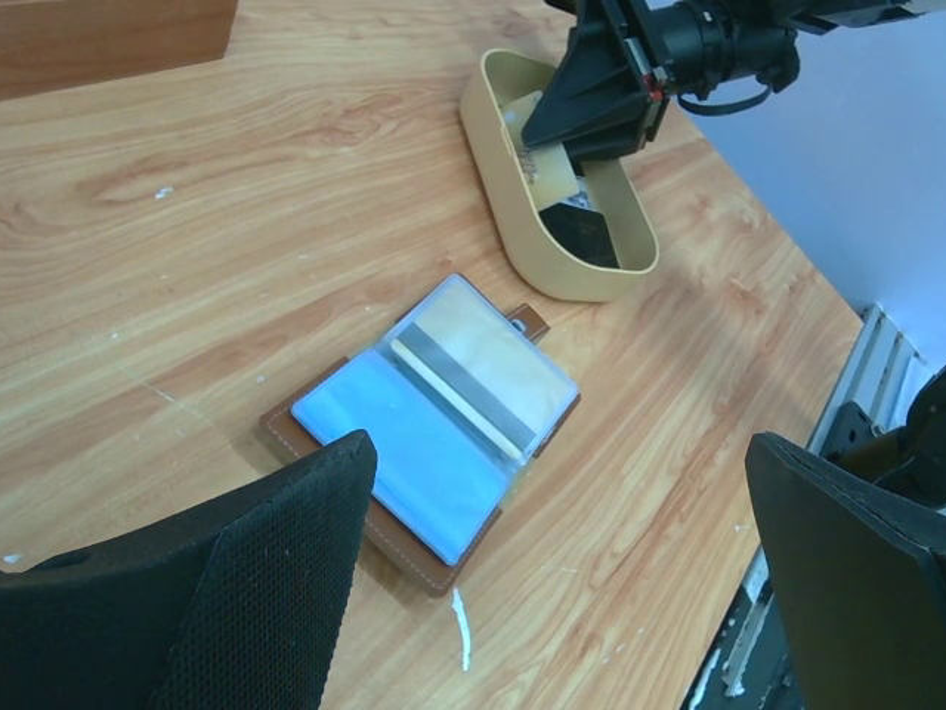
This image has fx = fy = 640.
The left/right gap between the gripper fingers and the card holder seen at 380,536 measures 2.9 inches to the left.
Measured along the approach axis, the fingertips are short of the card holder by 1.1 inches.
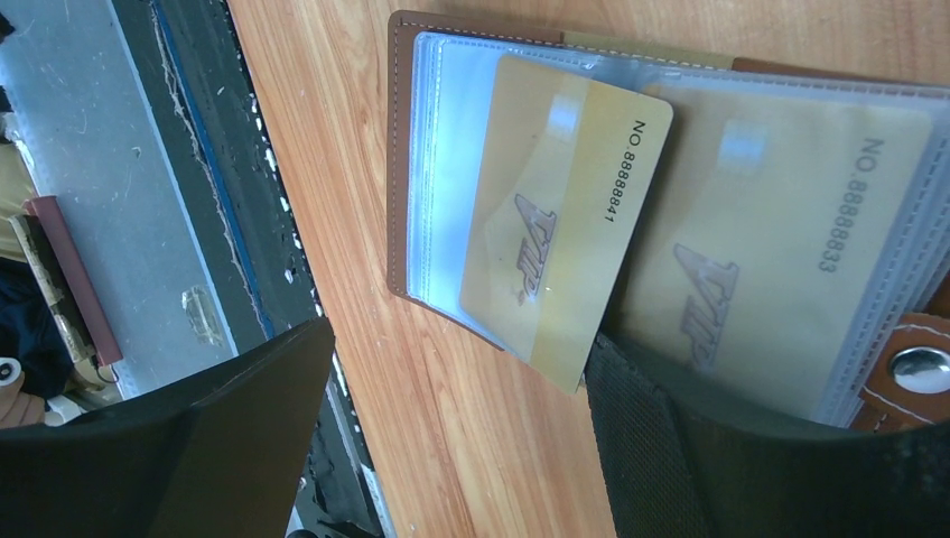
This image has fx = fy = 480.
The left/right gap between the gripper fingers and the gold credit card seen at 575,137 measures 1.3 inches to the right.
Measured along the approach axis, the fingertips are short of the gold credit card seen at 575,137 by 0.8 inches.
